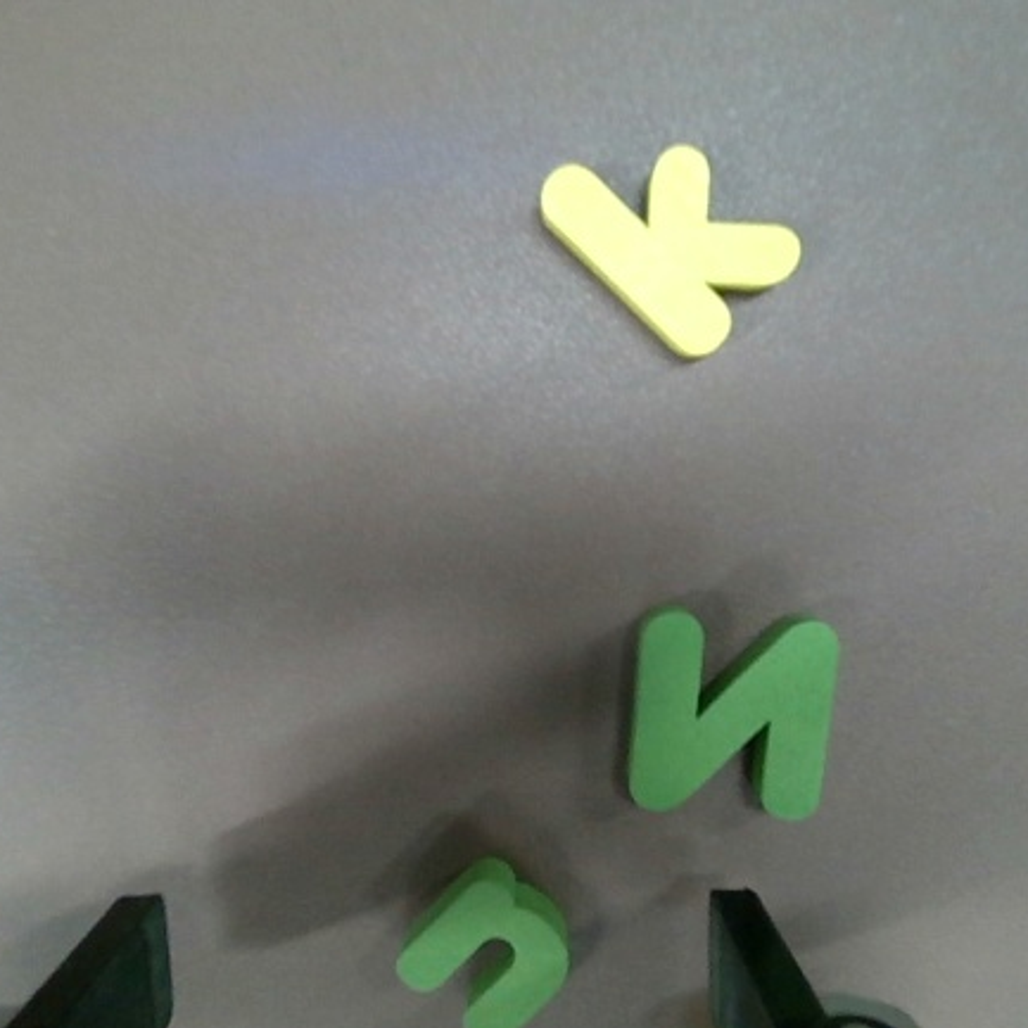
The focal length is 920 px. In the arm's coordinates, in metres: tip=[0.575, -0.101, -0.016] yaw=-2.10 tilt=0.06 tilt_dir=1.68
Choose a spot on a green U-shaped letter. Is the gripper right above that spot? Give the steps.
Green U-shaped letter: at (540, 953)
Going straight down, the gripper lands at: (440, 908)
Offset right in the image ≈ 0.018 m
Offset up in the image ≈ 0.001 m
Image right, in the arm's axes = (cos(yaw), sin(yaw)) = (cos(-2.10), sin(-2.10)) = (-0.505, -0.863)
Image up, in the arm's axes = (-sin(yaw), cos(yaw)) = (0.863, -0.505)
Move = offset right * image right + offset up * image up = 0.018 * (-0.505, -0.863) + 0.001 * (0.863, -0.505) = (-0.008, -0.016) m
Target = tip + move = (0.575, -0.101) + (-0.008, -0.016) = (0.567, -0.117) m
Distance to move = sqrt((-0.008)^2 + (-0.016)^2) = 0.018 m
Lined up (within 0.02 m)? 0.018 < 0.02, so yes
